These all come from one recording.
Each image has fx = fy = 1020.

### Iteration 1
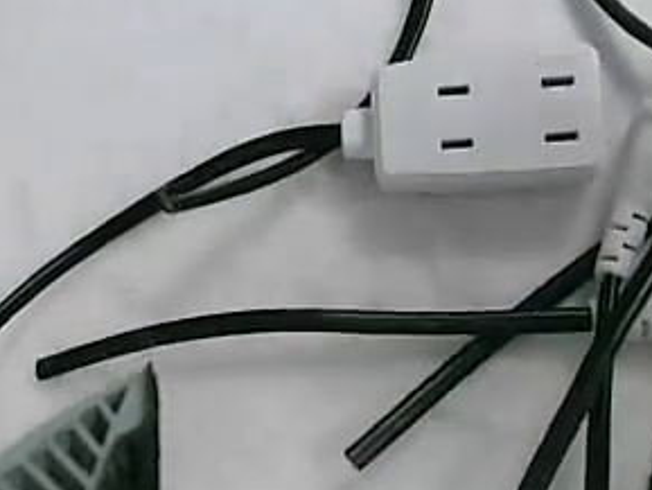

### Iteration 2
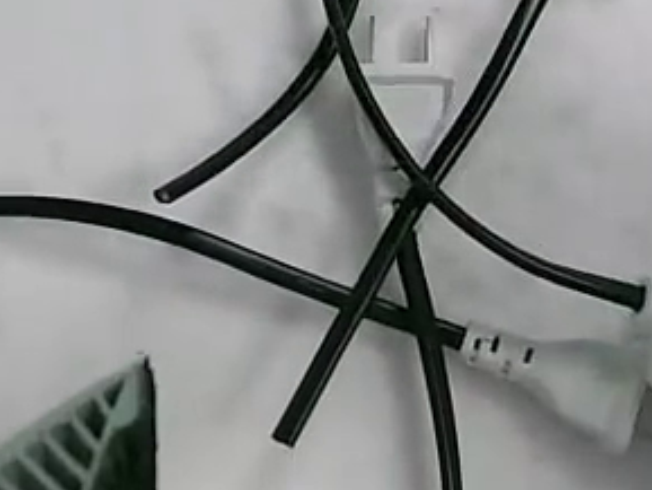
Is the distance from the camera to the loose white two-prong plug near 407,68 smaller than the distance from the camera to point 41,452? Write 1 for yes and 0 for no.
0

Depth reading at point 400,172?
Roughly 21.9 centimetres.

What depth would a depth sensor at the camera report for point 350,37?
Roughly 23.0 centimetres.

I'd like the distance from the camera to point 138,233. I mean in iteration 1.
Roughly 23.4 centimetres.

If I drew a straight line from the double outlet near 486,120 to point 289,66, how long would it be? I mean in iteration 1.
Roughly 5.2 centimetres.

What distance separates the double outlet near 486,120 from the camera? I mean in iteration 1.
Roughly 21.1 centimetres.

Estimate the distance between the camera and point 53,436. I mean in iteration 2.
Roughly 10.5 centimetres.

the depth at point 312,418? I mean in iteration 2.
Roughly 21.9 centimetres.

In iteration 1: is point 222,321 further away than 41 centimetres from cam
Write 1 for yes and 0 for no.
0

